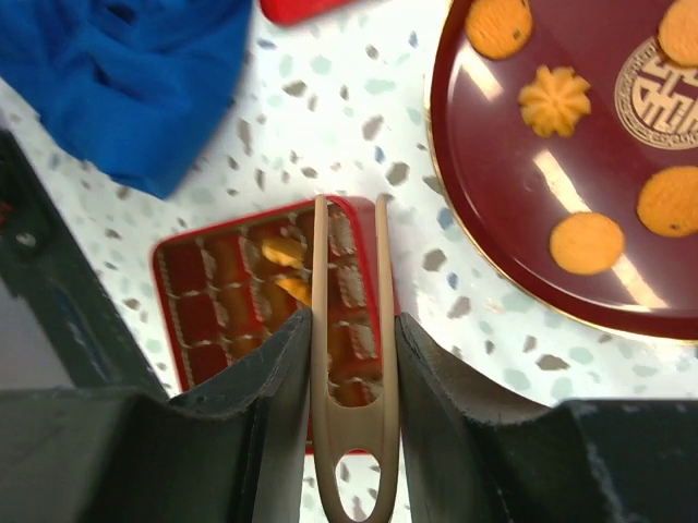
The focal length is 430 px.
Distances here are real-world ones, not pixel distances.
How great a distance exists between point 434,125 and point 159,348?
0.343 metres

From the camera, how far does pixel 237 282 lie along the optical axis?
1.120 ft

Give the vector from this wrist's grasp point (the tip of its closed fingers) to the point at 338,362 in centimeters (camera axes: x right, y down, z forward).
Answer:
(-1.3, 5.2, 17.2)

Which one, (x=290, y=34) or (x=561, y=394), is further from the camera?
(x=290, y=34)

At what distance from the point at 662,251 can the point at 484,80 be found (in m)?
0.160

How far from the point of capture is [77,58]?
14.10 inches

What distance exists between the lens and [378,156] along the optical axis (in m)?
0.329

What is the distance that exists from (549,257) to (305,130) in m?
0.210

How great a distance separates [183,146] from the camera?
1.104 ft

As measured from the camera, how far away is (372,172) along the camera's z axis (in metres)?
0.333

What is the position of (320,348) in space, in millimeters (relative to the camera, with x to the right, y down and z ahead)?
(-12, 25, 132)

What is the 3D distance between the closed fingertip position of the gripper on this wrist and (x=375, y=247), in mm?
157

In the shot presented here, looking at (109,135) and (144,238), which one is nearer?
(109,135)

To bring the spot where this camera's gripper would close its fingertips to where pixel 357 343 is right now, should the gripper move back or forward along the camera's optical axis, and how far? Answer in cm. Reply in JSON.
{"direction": "forward", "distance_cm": 17.6}

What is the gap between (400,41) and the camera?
31.2 centimetres

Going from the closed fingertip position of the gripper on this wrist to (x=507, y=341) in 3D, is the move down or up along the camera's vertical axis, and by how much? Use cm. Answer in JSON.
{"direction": "down", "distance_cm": 3.6}

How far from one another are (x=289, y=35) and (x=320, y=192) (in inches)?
5.03

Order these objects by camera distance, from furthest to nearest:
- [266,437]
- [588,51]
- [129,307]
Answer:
[129,307] → [588,51] → [266,437]

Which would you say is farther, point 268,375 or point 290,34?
point 290,34

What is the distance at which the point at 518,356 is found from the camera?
0.313 m

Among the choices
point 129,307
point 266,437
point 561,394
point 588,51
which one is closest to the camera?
point 266,437

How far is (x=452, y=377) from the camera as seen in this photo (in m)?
0.090

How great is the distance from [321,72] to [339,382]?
0.241 m

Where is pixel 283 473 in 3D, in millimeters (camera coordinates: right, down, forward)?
(-14, 39, 81)

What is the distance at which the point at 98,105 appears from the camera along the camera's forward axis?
32.1 centimetres

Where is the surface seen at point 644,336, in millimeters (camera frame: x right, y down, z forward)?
(174, 41, 257)

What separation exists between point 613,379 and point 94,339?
494 mm
